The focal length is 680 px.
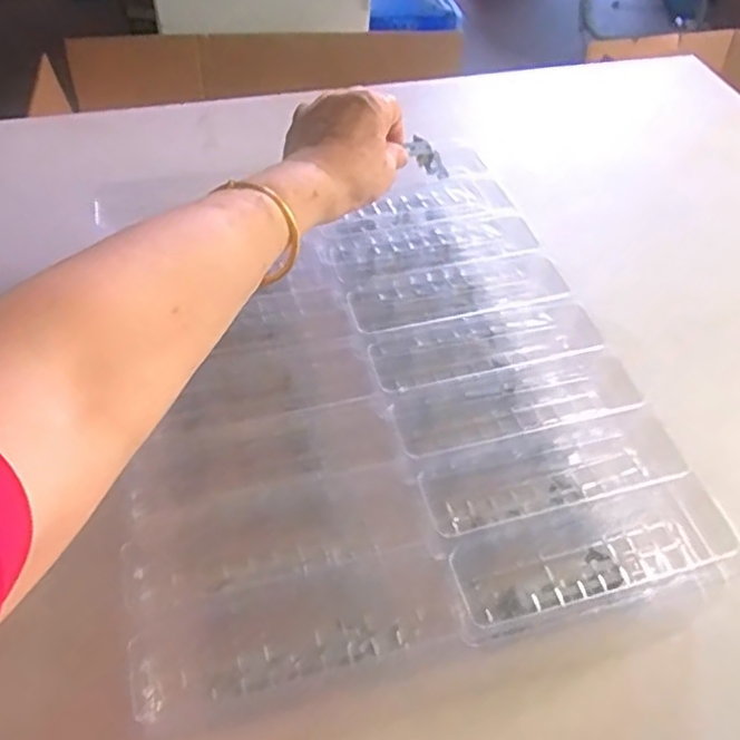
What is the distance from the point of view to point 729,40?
1916mm

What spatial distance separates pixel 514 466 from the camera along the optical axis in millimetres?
452

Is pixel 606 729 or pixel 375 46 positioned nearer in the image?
pixel 606 729

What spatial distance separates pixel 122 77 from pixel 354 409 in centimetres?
153.2

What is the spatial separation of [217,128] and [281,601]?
589mm

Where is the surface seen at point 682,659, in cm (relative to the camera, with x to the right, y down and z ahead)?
(19.4, 17.9, 42.5)

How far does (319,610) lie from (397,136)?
1.196ft

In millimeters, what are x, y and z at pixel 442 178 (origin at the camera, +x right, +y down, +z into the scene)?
(64, -168, 604)

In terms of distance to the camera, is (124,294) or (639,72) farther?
(639,72)

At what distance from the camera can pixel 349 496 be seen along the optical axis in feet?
1.390

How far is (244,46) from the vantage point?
5.607 ft

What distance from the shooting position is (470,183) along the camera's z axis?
1.985 ft

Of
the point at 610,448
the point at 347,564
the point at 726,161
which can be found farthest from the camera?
the point at 726,161

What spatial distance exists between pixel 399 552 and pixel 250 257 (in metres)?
0.189

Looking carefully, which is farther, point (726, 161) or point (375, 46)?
point (375, 46)

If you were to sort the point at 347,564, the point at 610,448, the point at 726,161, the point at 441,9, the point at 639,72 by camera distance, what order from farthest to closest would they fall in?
the point at 441,9 → the point at 639,72 → the point at 726,161 → the point at 610,448 → the point at 347,564

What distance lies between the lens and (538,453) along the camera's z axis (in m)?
0.459

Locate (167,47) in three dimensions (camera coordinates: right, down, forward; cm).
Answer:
(-49.6, -79.2, 168.0)

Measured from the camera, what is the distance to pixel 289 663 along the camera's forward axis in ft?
1.203

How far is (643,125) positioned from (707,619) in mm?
608

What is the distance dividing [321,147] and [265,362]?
0.156m

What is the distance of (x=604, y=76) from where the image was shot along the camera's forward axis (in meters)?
0.880

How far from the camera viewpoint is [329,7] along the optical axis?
5.930 ft
